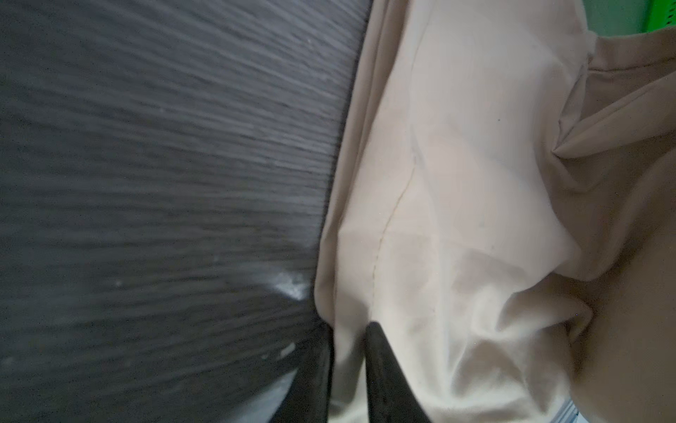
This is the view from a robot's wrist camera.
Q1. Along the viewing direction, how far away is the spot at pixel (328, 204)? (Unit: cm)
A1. 8.8

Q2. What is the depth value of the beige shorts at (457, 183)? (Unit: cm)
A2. 11.2

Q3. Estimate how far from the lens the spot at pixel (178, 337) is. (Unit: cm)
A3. 6.8

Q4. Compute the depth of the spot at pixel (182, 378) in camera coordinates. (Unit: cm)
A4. 7.0

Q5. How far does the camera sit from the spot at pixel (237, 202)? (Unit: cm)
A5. 7.0

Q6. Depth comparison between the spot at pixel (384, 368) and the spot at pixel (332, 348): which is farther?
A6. spot at pixel (332, 348)

